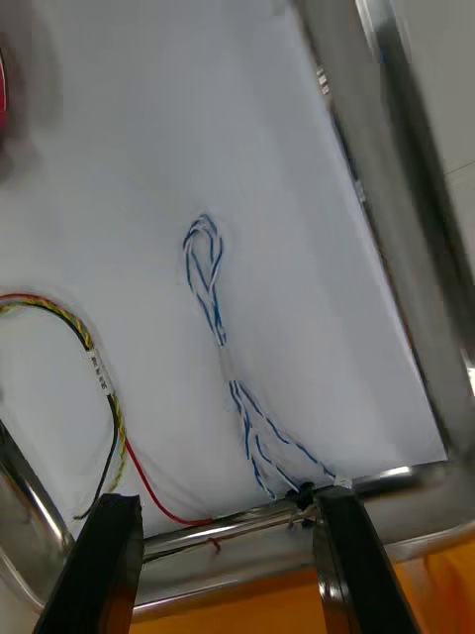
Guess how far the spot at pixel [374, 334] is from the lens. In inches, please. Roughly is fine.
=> 7 inches or so.
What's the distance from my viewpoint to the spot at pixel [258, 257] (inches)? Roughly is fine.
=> It's about 7 inches away.
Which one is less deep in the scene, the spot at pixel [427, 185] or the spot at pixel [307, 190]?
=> The spot at pixel [427, 185] is nearer the lens.
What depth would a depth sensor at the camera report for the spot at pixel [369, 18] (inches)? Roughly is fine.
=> 5 inches, roughly.
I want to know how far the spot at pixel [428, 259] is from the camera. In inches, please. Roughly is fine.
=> 6 inches from the camera.
